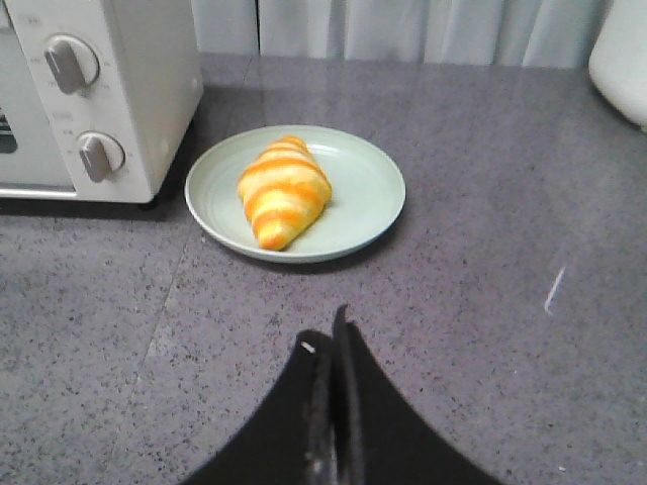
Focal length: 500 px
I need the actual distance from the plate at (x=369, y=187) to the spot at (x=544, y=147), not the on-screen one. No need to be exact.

It comes to 225 mm.

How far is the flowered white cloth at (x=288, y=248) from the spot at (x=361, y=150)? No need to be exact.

I'd need a view that shows the flowered white cloth, and this one doesn't.

